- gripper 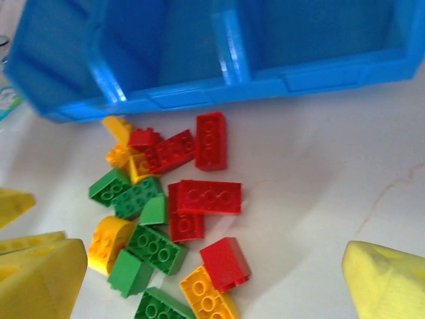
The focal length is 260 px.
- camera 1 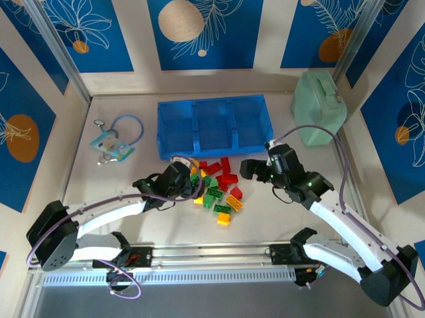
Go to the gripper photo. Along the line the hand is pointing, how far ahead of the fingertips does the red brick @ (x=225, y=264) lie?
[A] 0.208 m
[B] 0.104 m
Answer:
B
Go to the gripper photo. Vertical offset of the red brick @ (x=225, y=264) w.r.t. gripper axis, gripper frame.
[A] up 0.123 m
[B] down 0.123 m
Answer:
B
